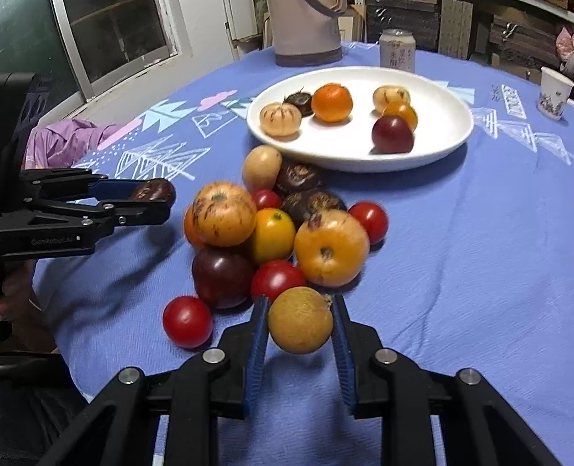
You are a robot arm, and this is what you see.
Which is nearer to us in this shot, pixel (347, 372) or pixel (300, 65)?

pixel (347, 372)

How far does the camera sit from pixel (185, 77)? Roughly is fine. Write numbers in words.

one hundred twenty-nine centimetres

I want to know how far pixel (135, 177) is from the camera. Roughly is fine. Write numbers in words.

thirty-one centimetres

